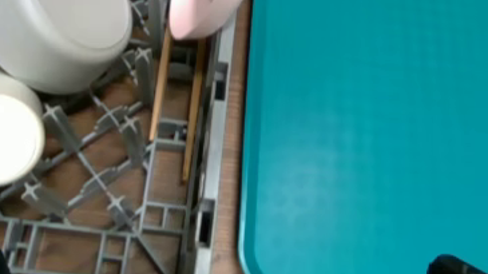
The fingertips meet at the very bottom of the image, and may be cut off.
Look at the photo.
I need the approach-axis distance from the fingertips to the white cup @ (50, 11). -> 0.210 m
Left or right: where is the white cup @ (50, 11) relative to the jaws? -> Left
